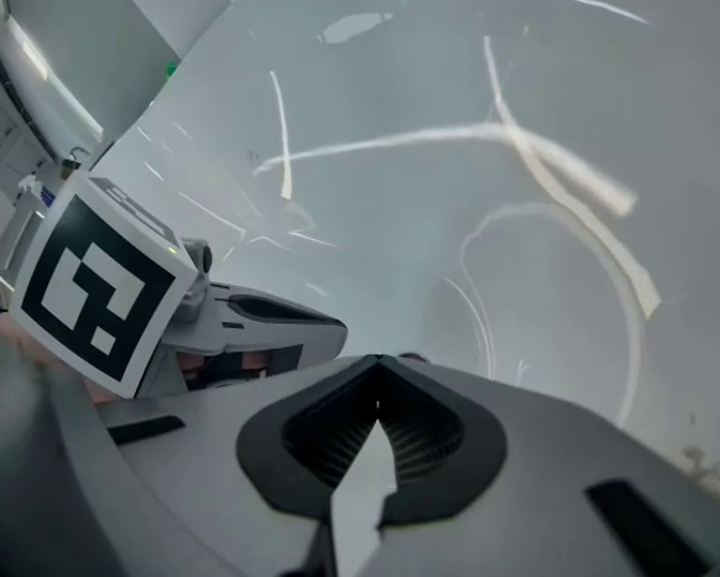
What's the distance to the point at (264, 415) from the camera position? (Unit: centimetres)
=> 6.2
Next: the point at (376, 371) or the point at (382, 239), which is closer to the camera?
=> point at (376, 371)
Estimate depth: the point at (334, 94). (Unit: centimetres)
=> 18.3
How far into the scene is the point at (517, 346), counting from the camera? (Unit: centimetres)
=> 20.1
